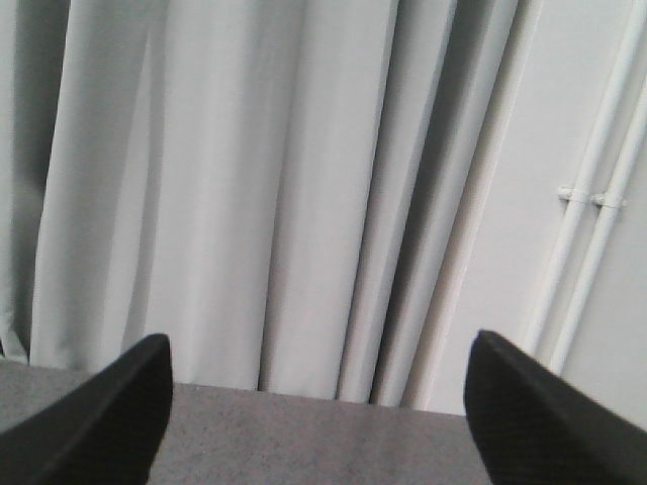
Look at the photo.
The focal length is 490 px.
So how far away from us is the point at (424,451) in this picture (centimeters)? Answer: 63.1 centimeters
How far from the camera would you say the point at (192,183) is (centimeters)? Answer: 63.2 centimeters
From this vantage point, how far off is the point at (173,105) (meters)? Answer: 0.621 meters
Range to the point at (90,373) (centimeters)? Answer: 64.8 centimeters
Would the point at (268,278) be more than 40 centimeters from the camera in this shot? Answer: yes
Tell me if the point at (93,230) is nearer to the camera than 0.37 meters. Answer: no
